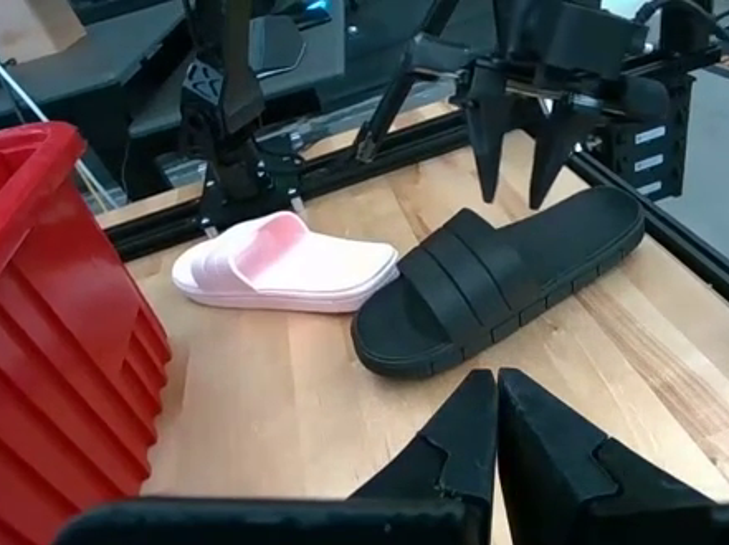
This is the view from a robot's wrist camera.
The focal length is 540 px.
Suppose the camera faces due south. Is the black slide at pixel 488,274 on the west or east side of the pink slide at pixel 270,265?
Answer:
west
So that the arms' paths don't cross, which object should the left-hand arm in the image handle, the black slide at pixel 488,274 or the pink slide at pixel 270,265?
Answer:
the pink slide
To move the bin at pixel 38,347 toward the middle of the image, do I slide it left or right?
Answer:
right
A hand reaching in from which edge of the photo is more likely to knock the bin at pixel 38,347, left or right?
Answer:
left
